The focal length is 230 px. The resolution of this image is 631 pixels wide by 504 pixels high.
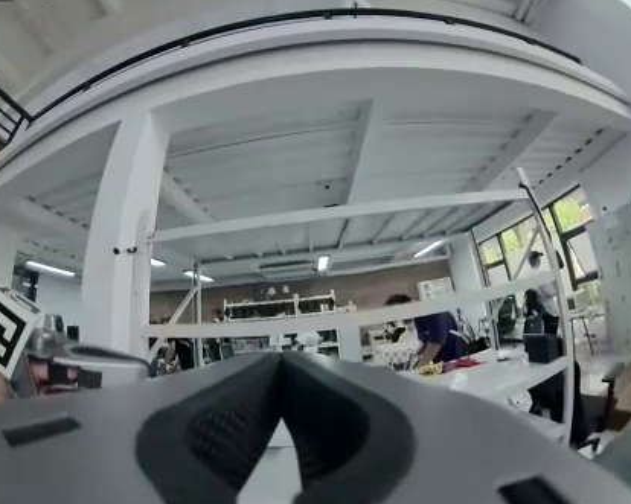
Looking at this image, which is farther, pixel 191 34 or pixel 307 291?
pixel 307 291

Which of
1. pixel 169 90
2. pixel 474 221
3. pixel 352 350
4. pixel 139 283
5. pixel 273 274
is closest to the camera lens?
pixel 139 283

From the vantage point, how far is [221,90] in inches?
39.49

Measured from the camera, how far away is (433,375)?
1141 millimetres

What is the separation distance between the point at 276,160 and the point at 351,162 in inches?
29.19

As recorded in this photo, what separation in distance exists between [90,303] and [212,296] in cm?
505.9

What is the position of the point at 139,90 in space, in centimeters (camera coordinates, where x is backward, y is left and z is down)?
(-102.4, 112.1, -106.3)

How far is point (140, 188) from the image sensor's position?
3.055ft

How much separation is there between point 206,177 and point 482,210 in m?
2.312

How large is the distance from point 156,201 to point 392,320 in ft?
4.259

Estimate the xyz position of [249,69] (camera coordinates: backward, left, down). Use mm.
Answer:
(-1026, 342, -1026)

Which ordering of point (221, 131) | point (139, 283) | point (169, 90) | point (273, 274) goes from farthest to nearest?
point (273, 274), point (221, 131), point (169, 90), point (139, 283)

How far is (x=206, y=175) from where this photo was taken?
6.789 ft

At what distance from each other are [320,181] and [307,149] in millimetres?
572

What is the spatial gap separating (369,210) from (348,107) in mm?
1169

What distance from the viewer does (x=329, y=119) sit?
169.7 cm

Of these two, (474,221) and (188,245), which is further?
(474,221)

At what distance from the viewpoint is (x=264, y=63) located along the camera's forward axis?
1.037m

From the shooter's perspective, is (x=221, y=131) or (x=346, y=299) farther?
(x=346, y=299)

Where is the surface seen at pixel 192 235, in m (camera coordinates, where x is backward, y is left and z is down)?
(-0.884, 0.519, -0.068)

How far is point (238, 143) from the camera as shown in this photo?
68.87 inches

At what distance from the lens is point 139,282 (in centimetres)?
83.8

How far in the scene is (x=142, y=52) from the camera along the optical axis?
1412mm
